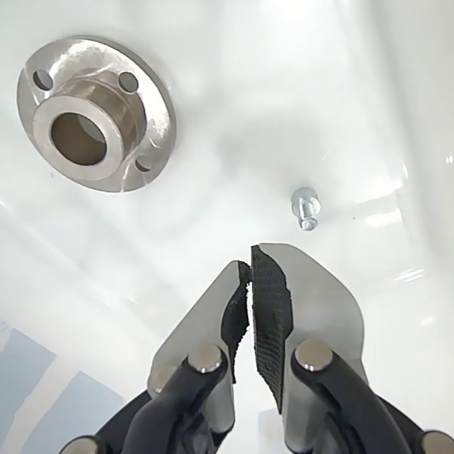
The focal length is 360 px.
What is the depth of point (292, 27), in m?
0.120
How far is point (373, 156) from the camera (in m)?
0.152
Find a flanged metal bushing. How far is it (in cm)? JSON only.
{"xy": [94, 111], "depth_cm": 12.0}
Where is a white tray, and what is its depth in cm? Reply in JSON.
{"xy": [416, 37], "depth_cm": 12.3}
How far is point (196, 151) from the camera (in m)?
0.149
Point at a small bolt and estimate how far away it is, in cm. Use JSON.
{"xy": [306, 208], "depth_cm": 16.0}
